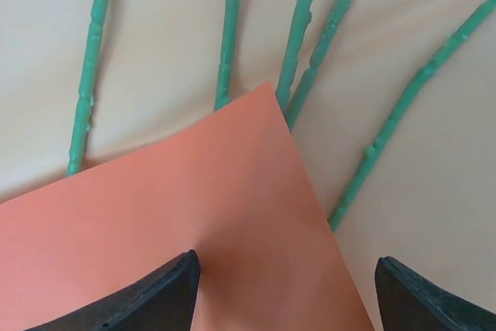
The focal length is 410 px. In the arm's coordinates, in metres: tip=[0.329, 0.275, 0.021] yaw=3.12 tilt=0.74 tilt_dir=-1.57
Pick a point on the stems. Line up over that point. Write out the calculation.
Stems: pixel (299, 38)
Where the gripper would land: (286, 261)
Error right in the image ≈ 0.004 m
Error up in the image ≈ 0.082 m
Image right, in the arm's axes = (cos(yaw), sin(yaw)) = (cos(3.12), sin(3.12)) = (-1.000, 0.022)
Image up, in the arm's axes = (-sin(yaw), cos(yaw)) = (-0.022, -1.000)
Move = error right × image right + error up × image up = 0.004 × (-1.000, 0.022) + 0.082 × (-0.022, -1.000) = (-0.006, -0.082) m
New position = tip + move = (0.329, 0.275) + (-0.006, -0.082) = (0.323, 0.193) m
Distance to move = √((-0.006)² + (-0.082)²) = 0.082 m
Lined up before moving (within 0.02 m)? 0.082 ≥ 0.02, so no
